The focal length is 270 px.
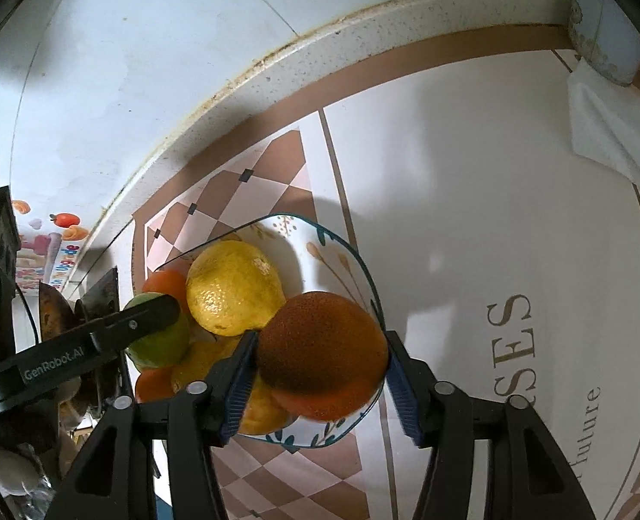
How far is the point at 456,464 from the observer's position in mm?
39

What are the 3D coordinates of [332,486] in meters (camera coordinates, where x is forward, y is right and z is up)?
(0.157, 0.010, -0.183)

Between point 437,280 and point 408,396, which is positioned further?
point 437,280

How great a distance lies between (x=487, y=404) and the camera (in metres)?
0.061

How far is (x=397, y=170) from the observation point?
0.529 ft

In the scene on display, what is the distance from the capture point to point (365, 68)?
177 mm

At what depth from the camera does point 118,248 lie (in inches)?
14.70

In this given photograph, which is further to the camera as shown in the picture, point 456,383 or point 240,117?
point 240,117

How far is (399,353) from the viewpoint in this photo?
0.088m

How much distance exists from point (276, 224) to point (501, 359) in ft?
0.537

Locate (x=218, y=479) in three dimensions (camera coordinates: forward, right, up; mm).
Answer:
(218, -122, -260)

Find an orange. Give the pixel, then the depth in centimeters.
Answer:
(321, 354), 8.2 centimeters

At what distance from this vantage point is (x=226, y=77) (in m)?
0.184

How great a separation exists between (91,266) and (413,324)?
2.296ft

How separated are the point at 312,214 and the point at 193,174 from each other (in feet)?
0.559

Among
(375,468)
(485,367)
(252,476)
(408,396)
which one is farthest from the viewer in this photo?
(252,476)

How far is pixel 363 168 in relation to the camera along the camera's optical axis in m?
0.173

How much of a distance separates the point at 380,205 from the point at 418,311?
2.76 inches
